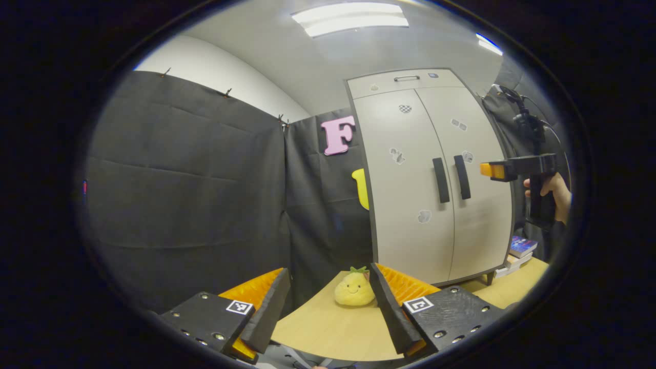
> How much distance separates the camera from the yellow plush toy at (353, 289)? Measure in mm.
It's about 555 mm away.
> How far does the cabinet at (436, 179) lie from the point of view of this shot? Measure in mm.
Roughly 420 mm from the viewpoint.
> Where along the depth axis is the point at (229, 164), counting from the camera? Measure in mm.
817 mm.
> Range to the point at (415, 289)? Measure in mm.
It's about 81 mm away.
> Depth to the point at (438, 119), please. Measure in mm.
Estimated at 416 mm.
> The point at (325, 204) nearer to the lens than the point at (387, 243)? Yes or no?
No.
